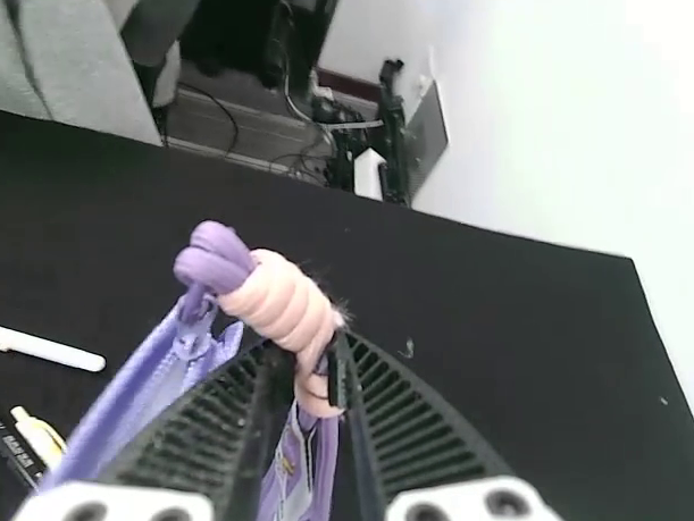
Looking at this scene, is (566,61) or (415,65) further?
(415,65)

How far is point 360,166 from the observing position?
1.454m

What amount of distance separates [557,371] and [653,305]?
219 millimetres

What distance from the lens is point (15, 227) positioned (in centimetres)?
41.4

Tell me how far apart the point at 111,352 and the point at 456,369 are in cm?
28.1

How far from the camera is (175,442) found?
0.321 feet

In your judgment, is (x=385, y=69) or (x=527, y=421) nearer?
(x=527, y=421)

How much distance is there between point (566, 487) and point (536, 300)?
0.183m

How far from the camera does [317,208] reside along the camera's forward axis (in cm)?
52.0

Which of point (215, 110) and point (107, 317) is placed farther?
point (215, 110)

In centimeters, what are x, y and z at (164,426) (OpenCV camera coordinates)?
(-3.6, 3.2, 10.1)

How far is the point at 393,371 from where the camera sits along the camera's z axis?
0.118m

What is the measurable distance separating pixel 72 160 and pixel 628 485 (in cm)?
56.3

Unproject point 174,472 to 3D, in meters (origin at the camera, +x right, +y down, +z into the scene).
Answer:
(-0.031, 0.038, 0.092)

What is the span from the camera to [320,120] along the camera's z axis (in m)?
1.744

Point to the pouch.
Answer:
[160,368]

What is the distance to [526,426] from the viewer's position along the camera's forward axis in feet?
1.454

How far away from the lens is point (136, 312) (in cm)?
40.0
